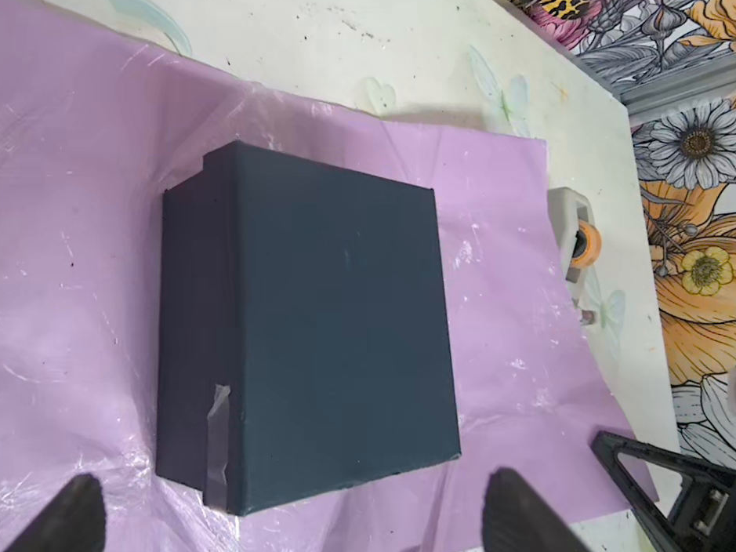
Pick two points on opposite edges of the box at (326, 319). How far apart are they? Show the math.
Real size ≈ 14.2 cm
Opposite edges: (160, 336), (445, 308)
Size in pixels = sqrt((445 - 160)^2 + (336 - 308)^2) = 286 px
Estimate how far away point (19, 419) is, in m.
0.214
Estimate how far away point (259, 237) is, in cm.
21.4
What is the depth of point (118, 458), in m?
0.235
